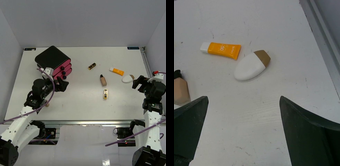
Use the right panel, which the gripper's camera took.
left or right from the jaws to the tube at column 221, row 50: left
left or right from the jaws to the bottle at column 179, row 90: left
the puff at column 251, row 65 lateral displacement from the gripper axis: 0.009 m to the right
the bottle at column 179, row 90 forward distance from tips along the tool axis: 0.124 m
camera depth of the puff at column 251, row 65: 0.330 m
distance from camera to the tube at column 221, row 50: 0.373 m
